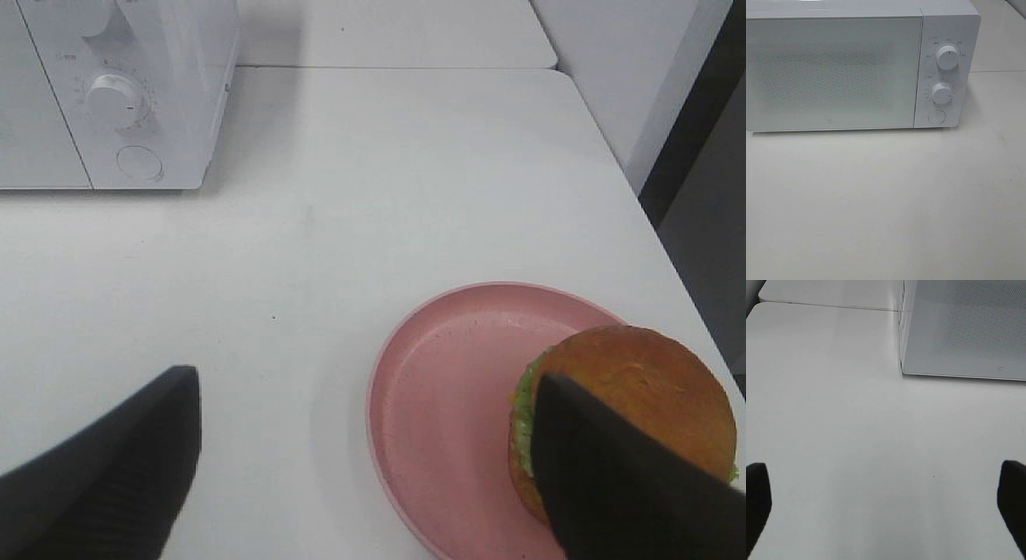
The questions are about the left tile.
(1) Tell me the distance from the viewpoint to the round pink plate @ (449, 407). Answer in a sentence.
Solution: The picture puts the round pink plate @ (449, 407) at a depth of 15.2 in.
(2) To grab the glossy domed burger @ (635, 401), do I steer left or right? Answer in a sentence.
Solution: Measured against the claw, the glossy domed burger @ (635, 401) lies right.
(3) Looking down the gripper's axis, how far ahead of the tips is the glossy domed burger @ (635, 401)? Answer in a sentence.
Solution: Along the tool axis, the glossy domed burger @ (635, 401) sits beyond the tool tip by 5.4 in.
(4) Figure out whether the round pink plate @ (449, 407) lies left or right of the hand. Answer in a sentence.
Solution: The round pink plate @ (449, 407) lies to the gripper's right.
